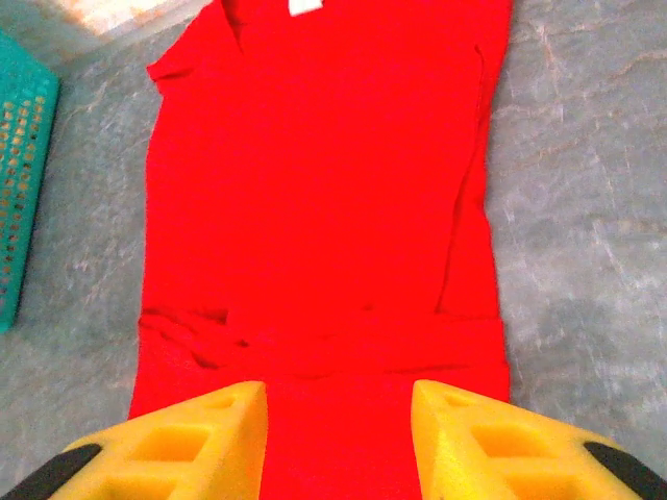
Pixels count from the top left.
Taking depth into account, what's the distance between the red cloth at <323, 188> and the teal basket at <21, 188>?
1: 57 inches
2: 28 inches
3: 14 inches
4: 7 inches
3
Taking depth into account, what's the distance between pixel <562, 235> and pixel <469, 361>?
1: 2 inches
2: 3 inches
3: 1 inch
2
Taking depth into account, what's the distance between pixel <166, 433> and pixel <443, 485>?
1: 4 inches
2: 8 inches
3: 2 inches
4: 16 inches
3
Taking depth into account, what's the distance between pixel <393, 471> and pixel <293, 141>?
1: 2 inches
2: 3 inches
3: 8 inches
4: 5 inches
3
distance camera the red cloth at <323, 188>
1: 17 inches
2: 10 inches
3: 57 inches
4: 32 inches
2
